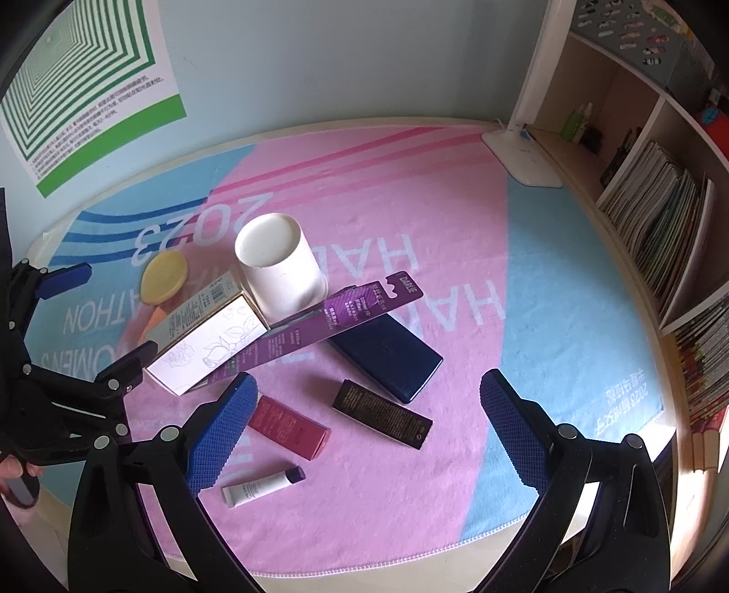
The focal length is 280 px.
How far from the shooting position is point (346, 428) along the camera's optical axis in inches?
8.37

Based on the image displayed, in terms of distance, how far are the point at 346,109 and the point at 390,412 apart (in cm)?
48.3

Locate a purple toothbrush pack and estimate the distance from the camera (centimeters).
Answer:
(328, 317), 21.4 centimeters

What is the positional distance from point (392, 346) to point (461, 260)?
13.2 centimetres

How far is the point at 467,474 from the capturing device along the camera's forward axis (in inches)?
7.63

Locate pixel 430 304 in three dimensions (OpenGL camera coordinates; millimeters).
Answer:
(60, -7, -266)

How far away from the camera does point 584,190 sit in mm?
381

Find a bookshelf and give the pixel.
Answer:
[661, 192]

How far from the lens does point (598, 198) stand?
37.8 centimetres

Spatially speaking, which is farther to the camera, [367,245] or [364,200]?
[364,200]

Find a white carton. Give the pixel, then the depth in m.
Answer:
(210, 345), 0.197 m

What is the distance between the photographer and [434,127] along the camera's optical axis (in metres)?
0.42

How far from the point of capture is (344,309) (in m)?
0.21

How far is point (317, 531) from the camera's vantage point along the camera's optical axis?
0.554 ft

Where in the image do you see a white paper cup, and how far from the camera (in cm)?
[280,265], 18.4 cm

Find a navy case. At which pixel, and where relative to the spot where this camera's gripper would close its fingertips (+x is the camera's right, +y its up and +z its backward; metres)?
(387, 361), offset (0.015, -0.014, -0.090)

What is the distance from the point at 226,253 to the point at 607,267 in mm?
517

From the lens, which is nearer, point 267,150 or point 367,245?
point 367,245

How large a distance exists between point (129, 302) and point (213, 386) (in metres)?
0.18

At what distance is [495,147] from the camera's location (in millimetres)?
400

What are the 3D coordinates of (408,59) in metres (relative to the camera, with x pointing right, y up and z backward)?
(0.068, 0.407, -0.346)
